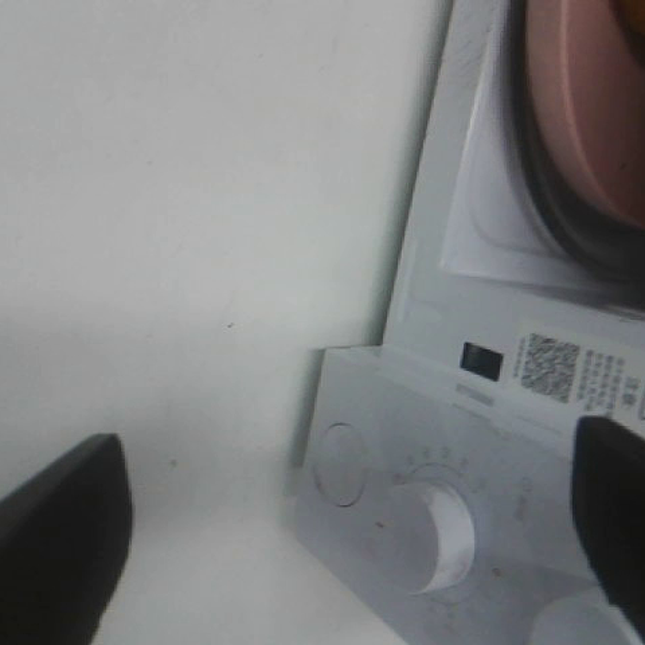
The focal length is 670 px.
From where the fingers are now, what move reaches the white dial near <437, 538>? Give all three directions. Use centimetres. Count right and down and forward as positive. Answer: 3.5, 8.7, 8.4
